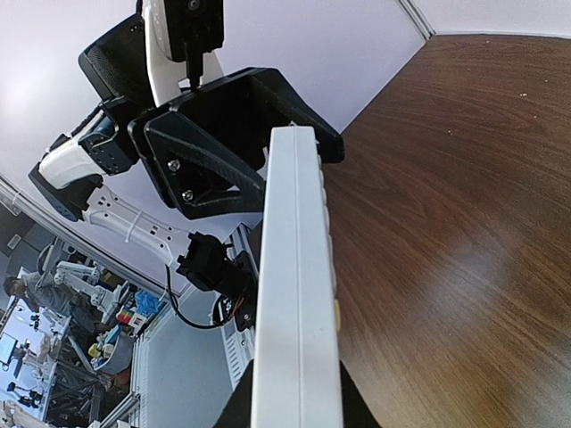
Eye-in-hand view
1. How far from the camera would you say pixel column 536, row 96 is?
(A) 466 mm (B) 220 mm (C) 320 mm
C
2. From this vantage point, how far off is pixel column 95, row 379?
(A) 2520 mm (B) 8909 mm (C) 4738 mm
A
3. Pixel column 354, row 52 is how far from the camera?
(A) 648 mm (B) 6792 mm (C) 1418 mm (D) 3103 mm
A
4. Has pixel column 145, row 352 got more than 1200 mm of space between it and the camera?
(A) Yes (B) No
B
